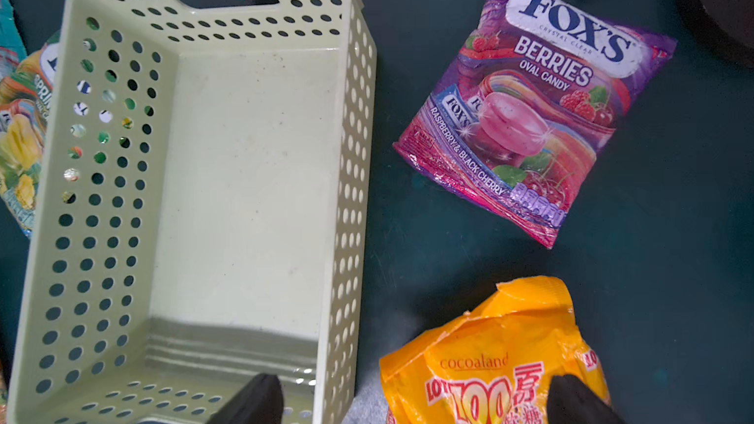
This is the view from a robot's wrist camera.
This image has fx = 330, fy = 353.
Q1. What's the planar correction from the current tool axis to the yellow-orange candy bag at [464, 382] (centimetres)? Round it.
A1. 3 to the right; 9 down

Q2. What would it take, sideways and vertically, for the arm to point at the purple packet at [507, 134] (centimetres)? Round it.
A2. 7 to the right; 3 up

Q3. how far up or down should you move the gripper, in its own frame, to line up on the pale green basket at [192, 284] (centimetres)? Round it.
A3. 10 down

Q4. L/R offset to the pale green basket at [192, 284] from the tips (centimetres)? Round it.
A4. 19 to the left

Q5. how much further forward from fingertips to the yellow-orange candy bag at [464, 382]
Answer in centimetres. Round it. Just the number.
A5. 7

